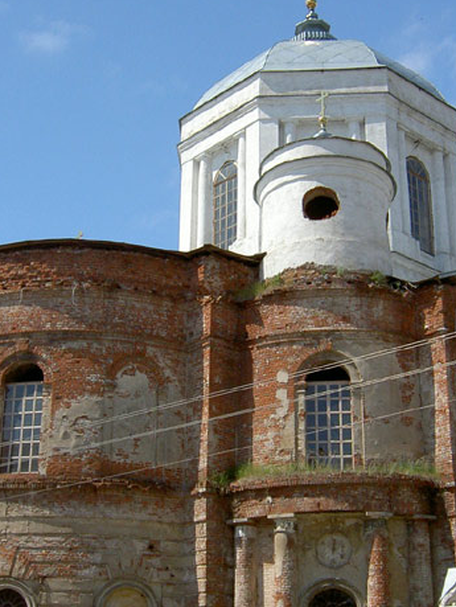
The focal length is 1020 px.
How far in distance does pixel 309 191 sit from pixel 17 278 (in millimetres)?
5887

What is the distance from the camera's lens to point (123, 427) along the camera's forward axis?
722 inches

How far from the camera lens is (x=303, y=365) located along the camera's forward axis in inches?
728

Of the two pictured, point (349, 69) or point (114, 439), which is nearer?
point (114, 439)

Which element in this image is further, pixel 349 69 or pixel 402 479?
pixel 349 69

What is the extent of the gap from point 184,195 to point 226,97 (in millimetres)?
2700

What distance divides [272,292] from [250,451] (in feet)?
9.78

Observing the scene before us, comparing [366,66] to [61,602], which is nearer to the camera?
[61,602]

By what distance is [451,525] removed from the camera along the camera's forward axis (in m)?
17.2

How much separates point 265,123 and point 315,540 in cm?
1104

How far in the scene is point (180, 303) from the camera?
769 inches

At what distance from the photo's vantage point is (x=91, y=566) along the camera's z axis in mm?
17287

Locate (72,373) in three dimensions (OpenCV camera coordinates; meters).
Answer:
(-2.78, 1.25, 18.37)

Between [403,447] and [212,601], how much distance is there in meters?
4.27

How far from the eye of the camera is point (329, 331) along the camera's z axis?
18.6 m

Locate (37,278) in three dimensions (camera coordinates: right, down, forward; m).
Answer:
(-3.51, -0.46, 19.05)

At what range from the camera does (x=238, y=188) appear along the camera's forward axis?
24.7 meters

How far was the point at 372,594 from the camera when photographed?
16541 millimetres

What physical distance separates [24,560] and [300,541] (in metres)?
4.64

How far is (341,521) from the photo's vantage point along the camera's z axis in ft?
56.4

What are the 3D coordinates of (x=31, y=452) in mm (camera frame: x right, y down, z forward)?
(-3477, 2640, 18186)
